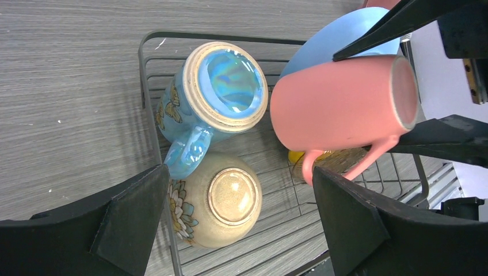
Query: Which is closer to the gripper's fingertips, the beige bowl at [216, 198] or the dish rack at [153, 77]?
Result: The beige bowl
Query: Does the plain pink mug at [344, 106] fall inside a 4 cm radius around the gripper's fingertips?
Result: No
